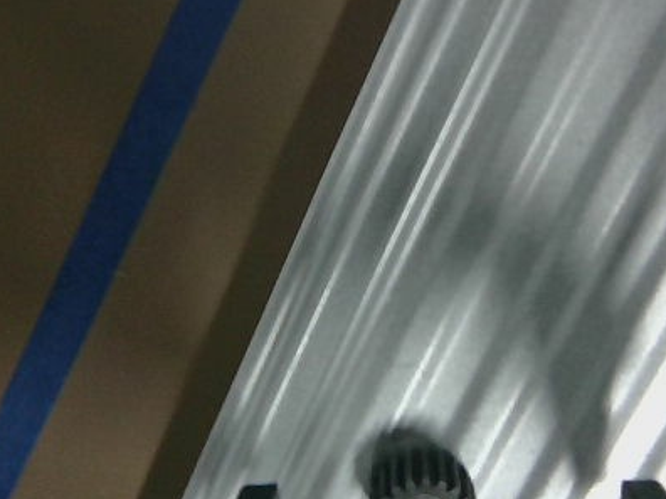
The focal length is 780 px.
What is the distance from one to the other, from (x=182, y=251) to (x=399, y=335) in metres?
0.05

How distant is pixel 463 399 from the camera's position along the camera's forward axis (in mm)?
158

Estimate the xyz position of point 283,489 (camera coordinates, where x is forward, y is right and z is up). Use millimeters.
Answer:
(166, -10, -51)

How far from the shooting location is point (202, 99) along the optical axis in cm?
14.8

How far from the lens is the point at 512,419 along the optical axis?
15.8cm

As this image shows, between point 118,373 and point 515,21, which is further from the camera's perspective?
point 118,373

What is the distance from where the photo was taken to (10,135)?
0.15 meters

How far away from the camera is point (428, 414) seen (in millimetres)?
160

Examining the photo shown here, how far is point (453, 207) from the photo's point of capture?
148 mm

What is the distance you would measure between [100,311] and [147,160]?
0.107 ft

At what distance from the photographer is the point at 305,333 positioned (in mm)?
157

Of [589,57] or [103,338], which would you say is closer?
[589,57]

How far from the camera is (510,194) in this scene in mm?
146

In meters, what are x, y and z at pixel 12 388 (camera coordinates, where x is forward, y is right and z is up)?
(0.166, -0.066, -0.029)

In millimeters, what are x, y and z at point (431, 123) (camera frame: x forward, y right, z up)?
(144, 18, 23)

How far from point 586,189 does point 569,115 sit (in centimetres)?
1.4

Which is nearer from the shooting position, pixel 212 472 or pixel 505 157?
pixel 505 157

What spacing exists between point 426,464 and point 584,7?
0.303 feet

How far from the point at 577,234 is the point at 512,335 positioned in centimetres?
2.4

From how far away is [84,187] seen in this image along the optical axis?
154 mm

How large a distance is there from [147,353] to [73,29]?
0.211ft
